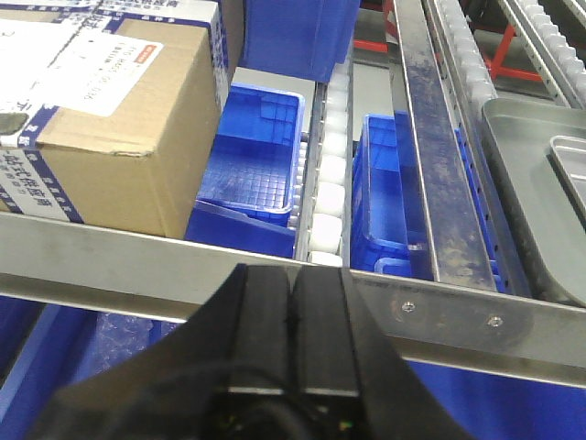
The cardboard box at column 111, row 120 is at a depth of 24.9cm.
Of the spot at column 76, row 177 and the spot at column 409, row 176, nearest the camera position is the spot at column 76, row 177.
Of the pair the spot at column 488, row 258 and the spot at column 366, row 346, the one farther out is the spot at column 488, row 258.
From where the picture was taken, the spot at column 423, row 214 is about 33.6cm away.
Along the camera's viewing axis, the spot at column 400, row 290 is 28.8cm out.
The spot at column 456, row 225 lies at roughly 32.7cm from the camera.
